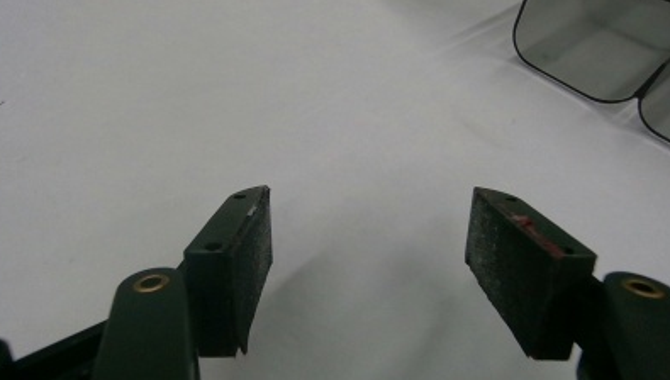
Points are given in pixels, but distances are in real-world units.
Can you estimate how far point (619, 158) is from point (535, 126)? 5 cm
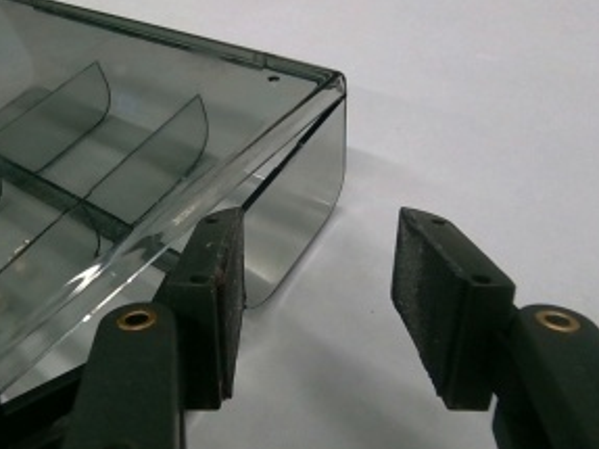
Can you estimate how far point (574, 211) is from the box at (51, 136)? 21 cm
